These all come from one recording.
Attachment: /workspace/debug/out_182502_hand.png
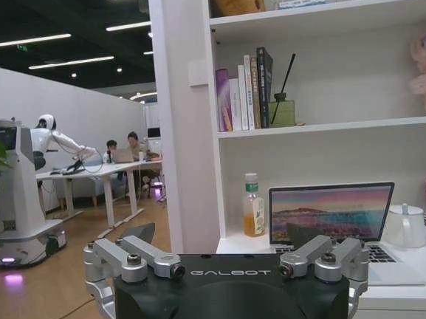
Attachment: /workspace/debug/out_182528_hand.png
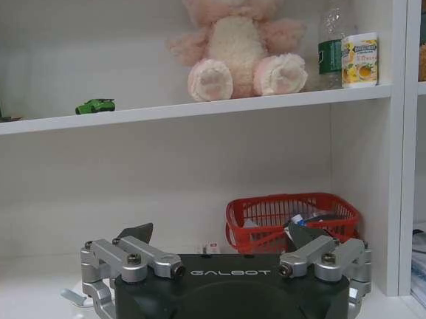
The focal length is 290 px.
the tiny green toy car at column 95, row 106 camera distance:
0.47 m
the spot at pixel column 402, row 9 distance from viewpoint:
0.41 m
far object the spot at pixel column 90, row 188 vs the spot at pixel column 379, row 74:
the spot at pixel column 90, row 188
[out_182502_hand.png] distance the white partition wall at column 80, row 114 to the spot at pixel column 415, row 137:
5.28 m
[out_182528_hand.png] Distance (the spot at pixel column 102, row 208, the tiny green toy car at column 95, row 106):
0.34 m
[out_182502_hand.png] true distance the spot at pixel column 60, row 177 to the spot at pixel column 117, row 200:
1.90 m
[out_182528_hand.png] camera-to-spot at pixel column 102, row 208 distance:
0.72 m
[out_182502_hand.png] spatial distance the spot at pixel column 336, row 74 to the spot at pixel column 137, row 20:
5.52 m
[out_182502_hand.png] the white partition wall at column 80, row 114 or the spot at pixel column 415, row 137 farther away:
the white partition wall at column 80, row 114
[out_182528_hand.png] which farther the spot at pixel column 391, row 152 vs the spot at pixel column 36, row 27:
the spot at pixel column 36, row 27
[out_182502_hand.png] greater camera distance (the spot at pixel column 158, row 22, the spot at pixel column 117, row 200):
the spot at pixel column 117, row 200
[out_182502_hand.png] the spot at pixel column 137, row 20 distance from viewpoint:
5.66 m
